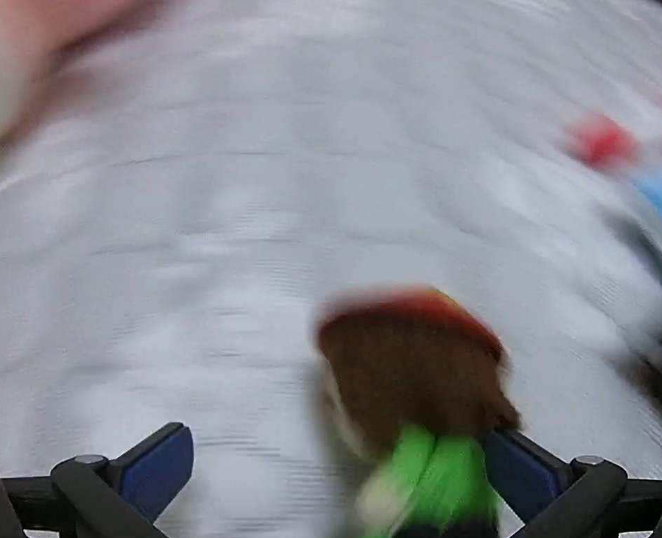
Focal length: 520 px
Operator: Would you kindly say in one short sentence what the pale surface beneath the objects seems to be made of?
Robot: It seems to be made of fabric.
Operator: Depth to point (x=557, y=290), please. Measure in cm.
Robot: around 25.5 cm
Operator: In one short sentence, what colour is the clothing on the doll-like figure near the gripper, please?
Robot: The clothing is mainly bright green.
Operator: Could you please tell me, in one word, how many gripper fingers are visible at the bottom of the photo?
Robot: Two
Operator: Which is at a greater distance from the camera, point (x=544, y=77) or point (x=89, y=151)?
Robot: point (x=544, y=77)
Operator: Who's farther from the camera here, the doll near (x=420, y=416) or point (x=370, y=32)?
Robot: point (x=370, y=32)
